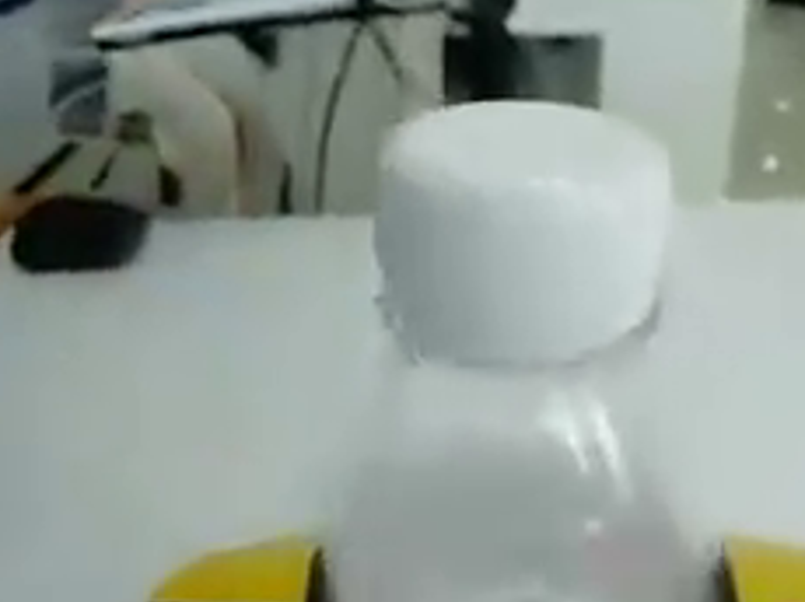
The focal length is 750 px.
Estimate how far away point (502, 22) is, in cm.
70.4
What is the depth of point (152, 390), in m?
0.302
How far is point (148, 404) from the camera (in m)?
0.293
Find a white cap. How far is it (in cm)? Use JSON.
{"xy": [519, 208], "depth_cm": 6.9}
